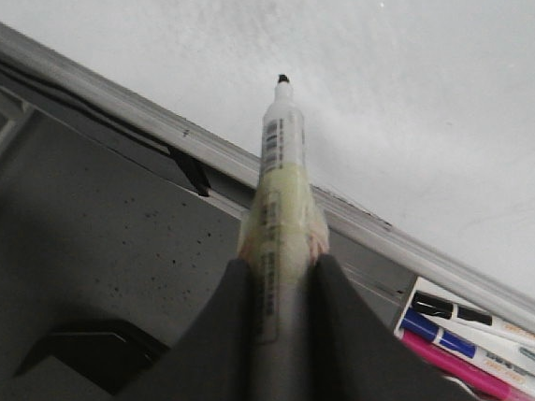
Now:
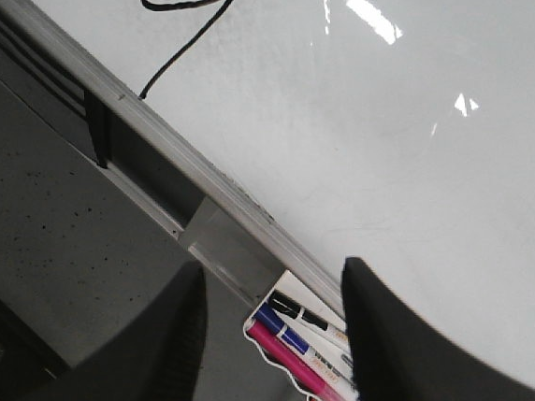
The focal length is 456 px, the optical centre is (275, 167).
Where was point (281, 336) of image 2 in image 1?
[439, 343]
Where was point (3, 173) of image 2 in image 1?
[126, 221]
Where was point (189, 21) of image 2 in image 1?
[231, 28]
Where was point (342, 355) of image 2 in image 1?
[521, 349]
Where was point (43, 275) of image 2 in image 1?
[185, 306]
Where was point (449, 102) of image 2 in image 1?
out of view
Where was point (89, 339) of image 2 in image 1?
hidden
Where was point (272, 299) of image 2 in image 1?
[416, 302]
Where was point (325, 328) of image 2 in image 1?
[489, 323]
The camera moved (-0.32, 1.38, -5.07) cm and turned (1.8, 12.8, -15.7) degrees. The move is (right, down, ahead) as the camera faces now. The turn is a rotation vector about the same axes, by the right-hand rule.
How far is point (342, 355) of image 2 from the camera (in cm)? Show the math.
Same point in image 1: (521, 349)
Lens distortion: small
With the camera's turn undone = (521, 349) rotated by (-1.8, -12.8, 15.7) degrees = (351, 394)
Parallax in y = 394 - 355 = 39 px
Pixels from centre = 394 - 167 = 227 px
Depth = (focal length · move down - pixels from centre · move ahead) / parallax = (456 · 1.38 - 227 · (-5.07)) / 39 = (629.28 - (-1150.89)) / 39 = 1780.17 / 39 = 45.6 cm
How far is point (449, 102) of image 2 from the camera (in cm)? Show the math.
Same point in image 1: out of view, so can't triangulate
Depth by eye ≈ 25.3 cm
